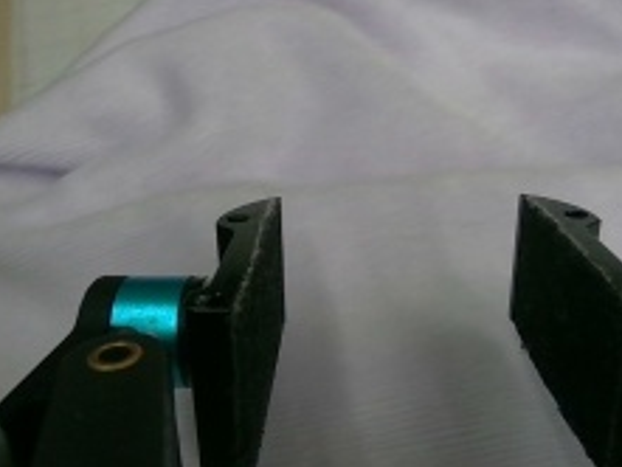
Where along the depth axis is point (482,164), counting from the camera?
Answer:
194 mm
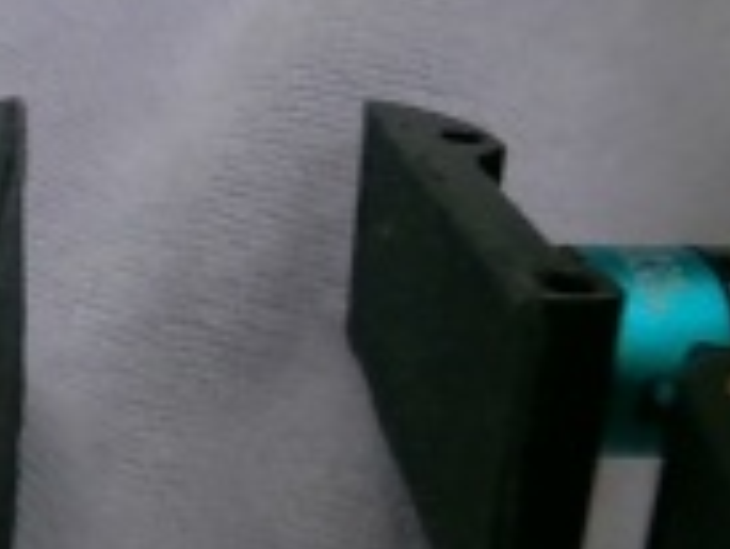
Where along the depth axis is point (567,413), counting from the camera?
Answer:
80 mm
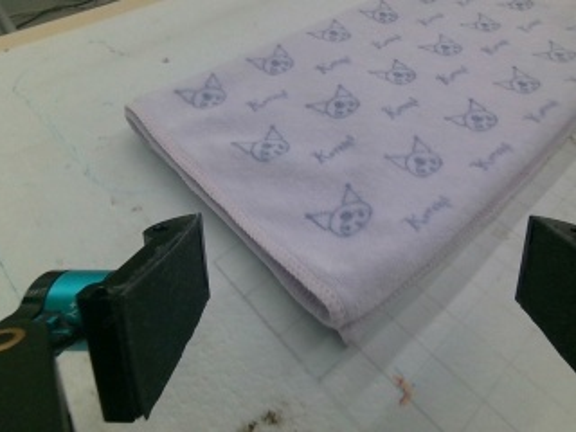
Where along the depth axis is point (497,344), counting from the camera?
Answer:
151 mm
